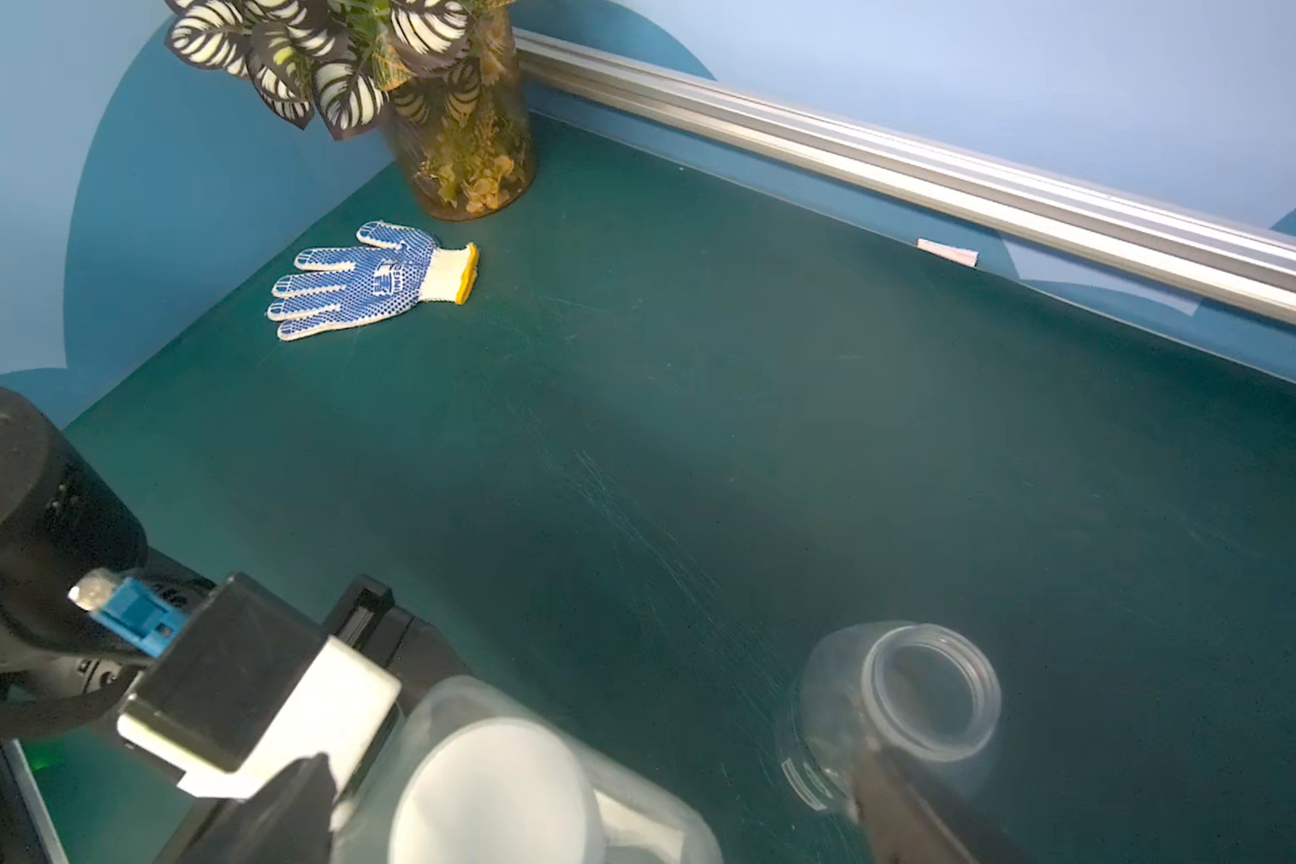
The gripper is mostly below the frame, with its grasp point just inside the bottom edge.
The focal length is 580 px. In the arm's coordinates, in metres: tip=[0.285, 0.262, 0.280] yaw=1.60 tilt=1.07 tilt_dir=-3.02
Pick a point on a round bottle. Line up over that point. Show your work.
Round bottle: pixel (912, 704)
Where the gripper would land: (603, 804)
Gap right in the picture ≈ 0.092 m
Gap up in the picture ≈ 0.036 m
Picture right, in the arm's axes = (cos(yaw), sin(yaw)) = (cos(1.60), sin(1.60)) = (-0.029, 1.000)
Picture up, in the arm's axes = (-sin(yaw), cos(yaw)) = (-1.000, -0.029)
Move = gap right × picture right + gap up × picture up = 0.092 × (-0.029, 1.000) + 0.036 × (-1.000, -0.029) = (-0.039, 0.091) m
Goal = tip + move = (0.285, 0.262) + (-0.039, 0.091) = (0.246, 0.353) m
Length of the move = √((-0.039)² + 0.091²) = 0.099 m
Lined up to begin with (within 0.02 m)? 0.099 ≥ 0.02, so no
